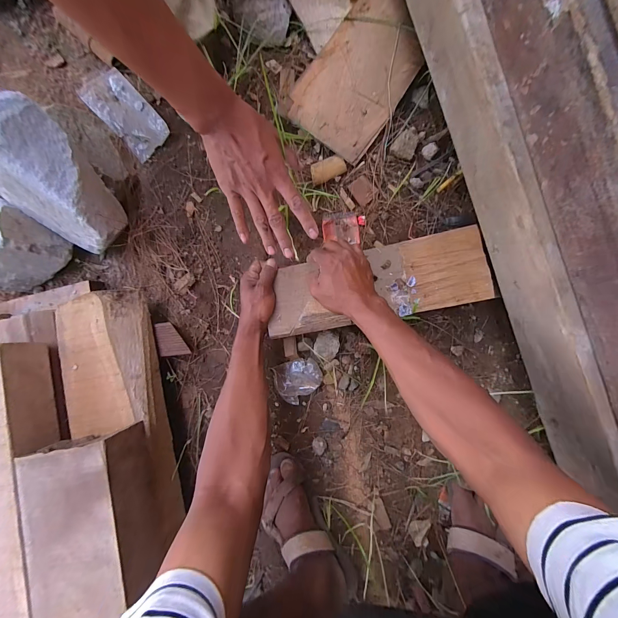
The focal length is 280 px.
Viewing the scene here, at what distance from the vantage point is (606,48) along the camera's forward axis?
0.850 ft

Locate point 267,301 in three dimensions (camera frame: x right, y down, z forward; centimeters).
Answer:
(-6.9, -1.3, 47.1)

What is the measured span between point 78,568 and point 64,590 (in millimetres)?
41

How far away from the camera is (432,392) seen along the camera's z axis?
1.070 feet

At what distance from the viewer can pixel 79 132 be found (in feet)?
1.72

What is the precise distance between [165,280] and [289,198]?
14.44 inches

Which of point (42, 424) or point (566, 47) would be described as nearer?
point (566, 47)

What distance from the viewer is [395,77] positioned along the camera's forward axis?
1.752ft

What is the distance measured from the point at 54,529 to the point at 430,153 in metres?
0.85

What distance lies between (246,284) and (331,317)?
0.509 ft

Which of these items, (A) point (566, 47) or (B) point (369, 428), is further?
(B) point (369, 428)

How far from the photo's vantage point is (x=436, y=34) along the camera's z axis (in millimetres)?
419

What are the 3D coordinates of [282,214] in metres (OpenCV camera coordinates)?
(-0.036, -0.126, 0.378)

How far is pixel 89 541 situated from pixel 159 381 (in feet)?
0.76

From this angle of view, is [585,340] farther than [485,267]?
No

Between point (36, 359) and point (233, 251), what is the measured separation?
382 millimetres

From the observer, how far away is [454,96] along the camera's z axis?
418 mm

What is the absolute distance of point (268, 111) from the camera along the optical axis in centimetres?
59.9

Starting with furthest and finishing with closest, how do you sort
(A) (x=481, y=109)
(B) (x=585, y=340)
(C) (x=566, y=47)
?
1. (A) (x=481, y=109)
2. (B) (x=585, y=340)
3. (C) (x=566, y=47)

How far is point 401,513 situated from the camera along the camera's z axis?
1.692 feet

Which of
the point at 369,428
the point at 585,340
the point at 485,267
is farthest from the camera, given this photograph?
the point at 369,428

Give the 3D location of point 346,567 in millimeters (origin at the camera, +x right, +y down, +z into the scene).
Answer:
(66, 461, 504)

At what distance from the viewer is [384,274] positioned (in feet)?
1.54
